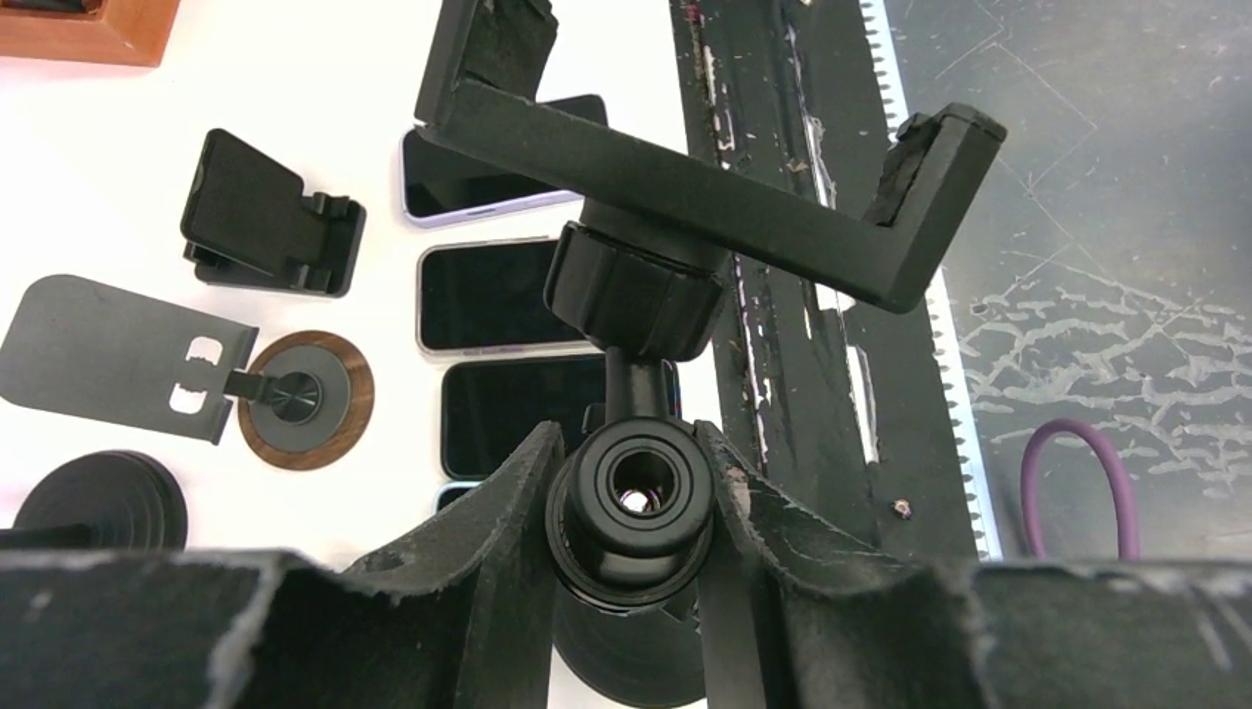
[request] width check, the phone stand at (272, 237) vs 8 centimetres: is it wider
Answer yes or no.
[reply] Yes
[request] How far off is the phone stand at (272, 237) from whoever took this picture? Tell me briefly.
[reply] 39.7 centimetres from the camera.
